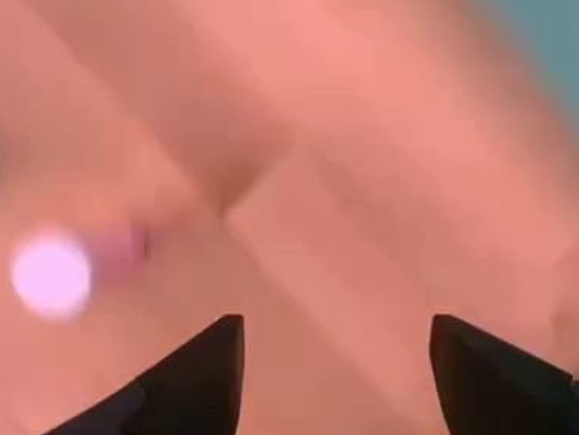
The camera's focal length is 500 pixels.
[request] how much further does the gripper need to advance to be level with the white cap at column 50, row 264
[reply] Around 4.3 centimeters to go.
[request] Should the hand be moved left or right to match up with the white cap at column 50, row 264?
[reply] I'd say left.
